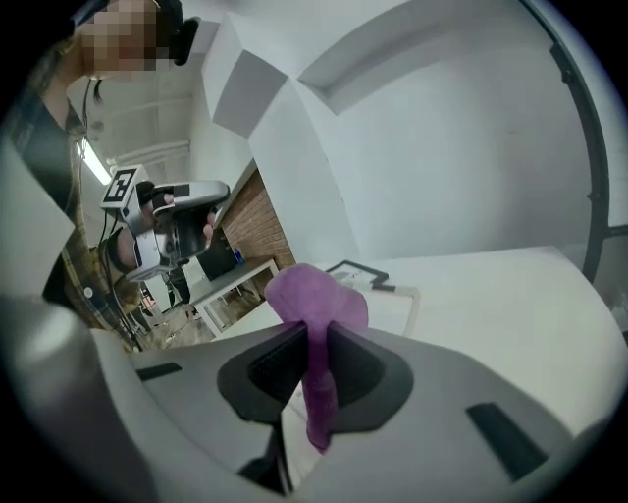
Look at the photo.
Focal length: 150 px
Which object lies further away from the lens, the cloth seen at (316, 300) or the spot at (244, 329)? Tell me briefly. My answer is the spot at (244, 329).
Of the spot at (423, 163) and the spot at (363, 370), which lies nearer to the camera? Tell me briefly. The spot at (363, 370).
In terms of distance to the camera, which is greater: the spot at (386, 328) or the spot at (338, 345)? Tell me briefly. Farther: the spot at (386, 328)
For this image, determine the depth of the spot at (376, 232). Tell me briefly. Depth: 62.7 cm.
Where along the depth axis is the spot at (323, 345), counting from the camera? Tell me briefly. I'd say 9.7 cm.
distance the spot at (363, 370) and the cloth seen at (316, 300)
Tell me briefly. roughly 5.4 cm
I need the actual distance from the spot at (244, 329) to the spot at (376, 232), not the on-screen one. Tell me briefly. About 61.1 cm, straight-line.
